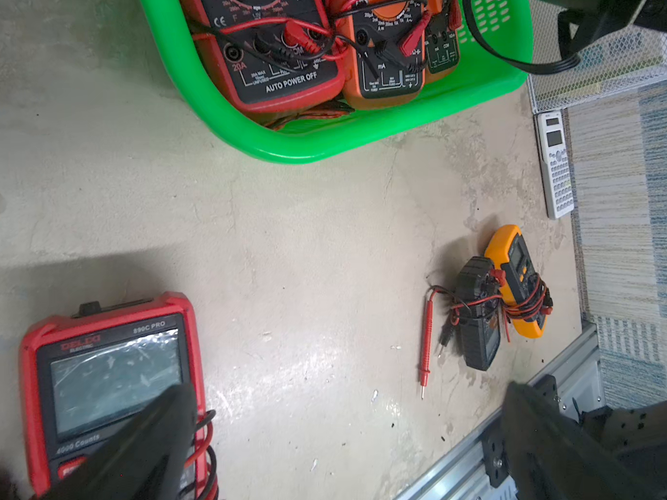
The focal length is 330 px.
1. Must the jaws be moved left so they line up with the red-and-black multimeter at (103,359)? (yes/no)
Yes.
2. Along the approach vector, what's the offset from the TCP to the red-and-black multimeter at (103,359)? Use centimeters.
5.9
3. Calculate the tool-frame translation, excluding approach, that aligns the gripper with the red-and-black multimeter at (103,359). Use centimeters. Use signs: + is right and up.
(-13.1, -5.3)
